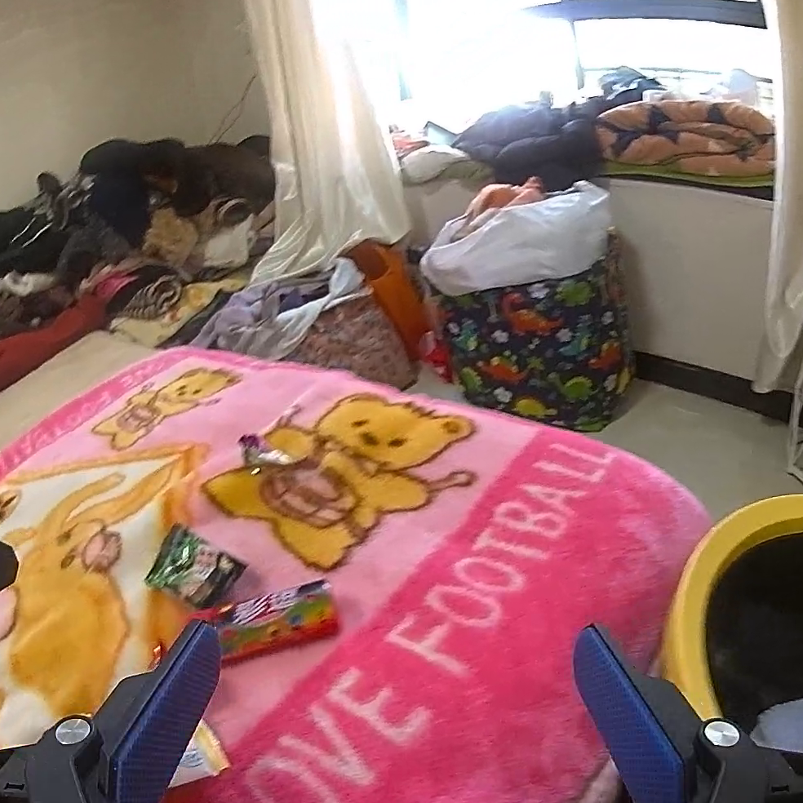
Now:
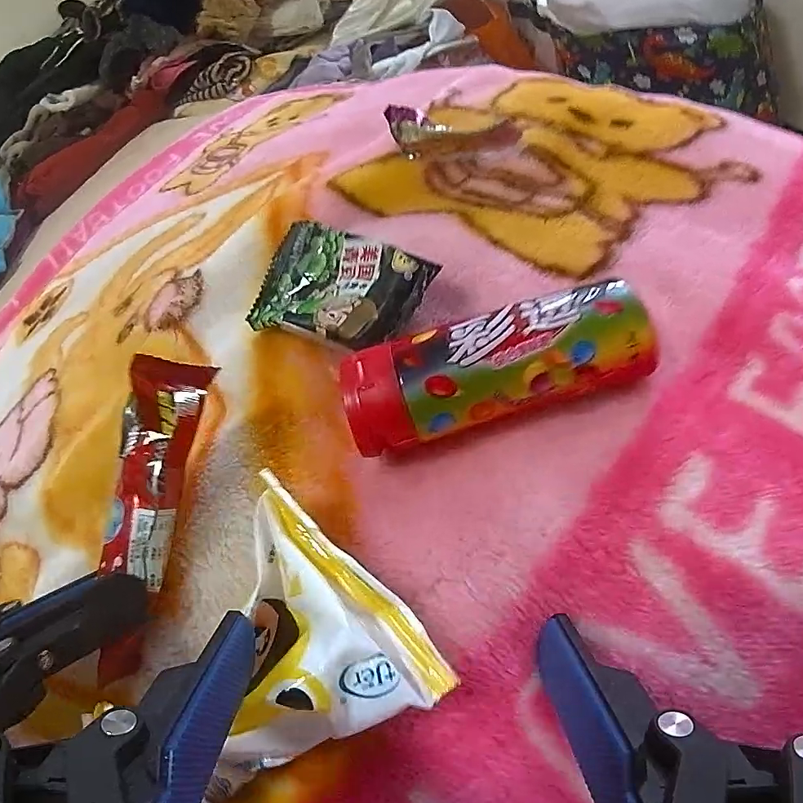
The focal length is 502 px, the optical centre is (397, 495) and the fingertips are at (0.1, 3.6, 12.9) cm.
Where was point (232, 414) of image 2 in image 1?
[133, 633]
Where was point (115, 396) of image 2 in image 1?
[63, 606]
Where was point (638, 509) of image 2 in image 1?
[316, 692]
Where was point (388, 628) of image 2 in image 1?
[201, 739]
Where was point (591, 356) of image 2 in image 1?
[299, 622]
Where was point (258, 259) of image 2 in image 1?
[155, 536]
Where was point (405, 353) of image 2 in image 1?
[216, 616]
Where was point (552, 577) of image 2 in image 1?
[269, 720]
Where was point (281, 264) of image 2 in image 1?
[166, 548]
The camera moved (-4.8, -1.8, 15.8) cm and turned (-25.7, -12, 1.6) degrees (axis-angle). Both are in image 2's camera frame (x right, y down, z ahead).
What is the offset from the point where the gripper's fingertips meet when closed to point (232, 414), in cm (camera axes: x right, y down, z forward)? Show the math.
In image 1: (133, 633)
Lens distortion: too large to triangulate
Depth by eye ~ 17.5 cm
Right of the camera ~ -6.1 cm
Down from the camera ~ -2.9 cm
From the fingertips = (right, down, depth) - fingertips = (-6.1, -2.9, 17.5) - (0.1, 3.6, 12.9) = (-6.2, -6.5, 4.6) cm
If I closed now, would that point be between the fingertips? no
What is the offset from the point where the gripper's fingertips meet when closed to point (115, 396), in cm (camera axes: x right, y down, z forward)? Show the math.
In image 1: (63, 606)
Lens distortion: too large to triangulate
Depth by eye ~ 21.6 cm
Right of the camera ~ -13.9 cm
Down from the camera ~ -4.9 cm
From the fingertips = (right, down, depth) - fingertips = (-13.9, -4.9, 21.6) - (0.1, 3.6, 12.9) = (-14.0, -8.5, 8.7) cm
If I closed now, would that point be between the fingertips? no
